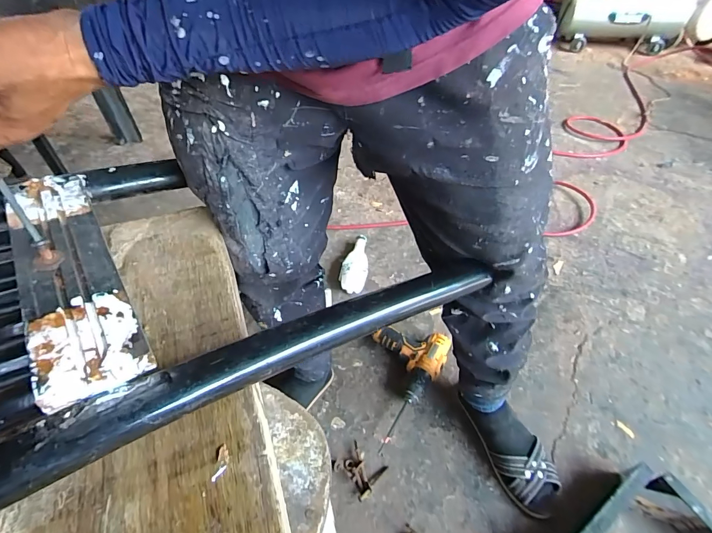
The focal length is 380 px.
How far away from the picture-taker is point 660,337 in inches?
37.28

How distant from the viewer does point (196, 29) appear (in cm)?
25.8

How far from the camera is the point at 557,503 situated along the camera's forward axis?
27.26 inches

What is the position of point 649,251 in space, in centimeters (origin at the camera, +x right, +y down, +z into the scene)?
(89.8, -4.7, 116.4)

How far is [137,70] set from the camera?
26.5cm

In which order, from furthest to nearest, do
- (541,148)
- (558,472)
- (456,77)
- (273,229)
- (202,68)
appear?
(558,472)
(273,229)
(541,148)
(456,77)
(202,68)

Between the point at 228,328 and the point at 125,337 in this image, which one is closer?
the point at 125,337

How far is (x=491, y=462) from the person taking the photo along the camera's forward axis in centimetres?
73.3

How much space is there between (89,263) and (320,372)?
0.516 m

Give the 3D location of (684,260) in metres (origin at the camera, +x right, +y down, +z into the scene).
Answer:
(1.000, -0.019, 1.159)

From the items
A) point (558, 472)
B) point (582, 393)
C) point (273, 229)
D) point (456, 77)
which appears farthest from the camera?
point (582, 393)

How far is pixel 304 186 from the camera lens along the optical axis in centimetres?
47.1

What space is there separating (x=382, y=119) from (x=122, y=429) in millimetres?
331

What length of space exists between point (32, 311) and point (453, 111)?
0.388m

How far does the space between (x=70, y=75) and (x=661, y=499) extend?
0.966 meters

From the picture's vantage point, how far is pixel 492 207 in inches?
15.40

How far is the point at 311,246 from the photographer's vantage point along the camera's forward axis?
20.60 inches

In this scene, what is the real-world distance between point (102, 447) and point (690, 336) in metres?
1.243

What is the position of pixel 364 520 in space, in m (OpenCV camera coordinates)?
(0.016, 0.457, 0.683)

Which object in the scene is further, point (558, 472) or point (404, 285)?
point (558, 472)

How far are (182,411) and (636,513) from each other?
2.650ft

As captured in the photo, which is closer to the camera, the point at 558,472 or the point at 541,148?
the point at 541,148

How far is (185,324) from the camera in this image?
0.368 meters
